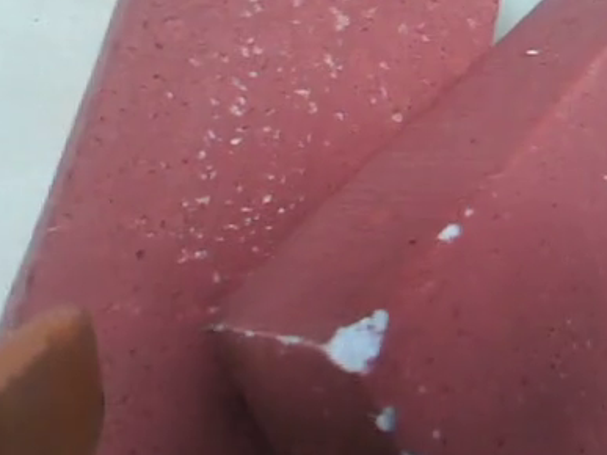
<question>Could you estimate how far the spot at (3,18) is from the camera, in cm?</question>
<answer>Around 24.8 cm.</answer>
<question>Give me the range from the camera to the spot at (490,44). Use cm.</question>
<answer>Around 26.6 cm.</answer>
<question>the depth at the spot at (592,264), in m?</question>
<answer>Around 0.217 m.</answer>
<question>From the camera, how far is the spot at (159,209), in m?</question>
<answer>Around 0.215 m.</answer>
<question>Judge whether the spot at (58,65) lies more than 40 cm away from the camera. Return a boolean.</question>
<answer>False</answer>
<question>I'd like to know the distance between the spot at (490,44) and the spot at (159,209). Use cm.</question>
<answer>Around 13.1 cm.</answer>
